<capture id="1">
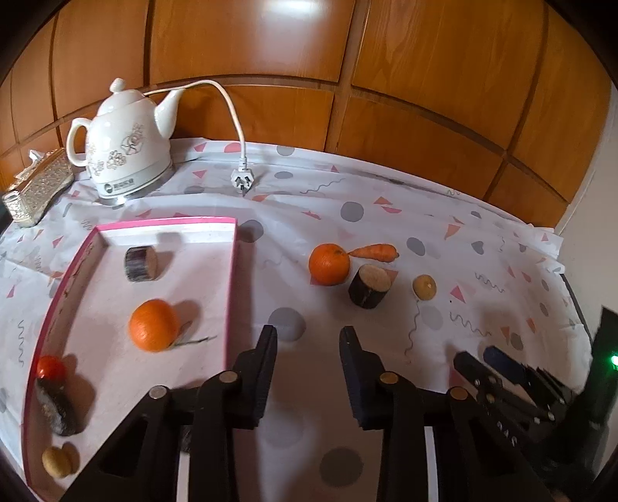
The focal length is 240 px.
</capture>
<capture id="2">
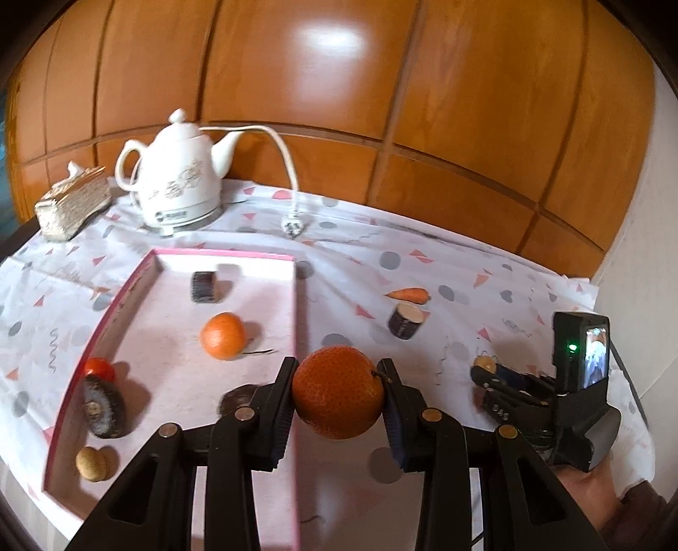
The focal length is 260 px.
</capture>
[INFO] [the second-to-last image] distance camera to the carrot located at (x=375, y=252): 0.261 m
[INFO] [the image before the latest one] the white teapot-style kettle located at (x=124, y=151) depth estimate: 0.228 m
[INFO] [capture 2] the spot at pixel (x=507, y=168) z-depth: 0.407 m
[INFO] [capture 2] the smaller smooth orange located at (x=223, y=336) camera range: 0.189 m
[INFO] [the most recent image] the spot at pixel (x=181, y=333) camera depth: 0.218 m
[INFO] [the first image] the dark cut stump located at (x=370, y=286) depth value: 0.205 m
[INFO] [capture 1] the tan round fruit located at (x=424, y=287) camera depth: 0.233 m
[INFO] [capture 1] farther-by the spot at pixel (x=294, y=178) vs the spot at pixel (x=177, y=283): 0.163 m
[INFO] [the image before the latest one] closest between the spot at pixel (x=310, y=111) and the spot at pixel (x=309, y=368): The spot at pixel (x=309, y=368)
